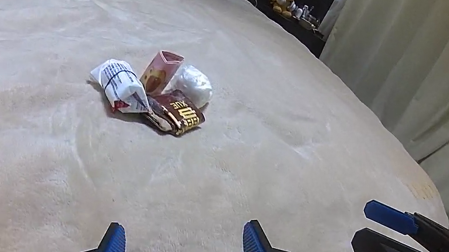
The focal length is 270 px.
[INFO] the white printed wrapper at (124, 92) width (real) (cm): 4
[INFO] farther object (the white printed wrapper at (124, 92) | the teddy bear): teddy bear
[INFO] 3D dist the white printed wrapper at (124, 92) to the teddy bear at (283, 1) (cm): 205
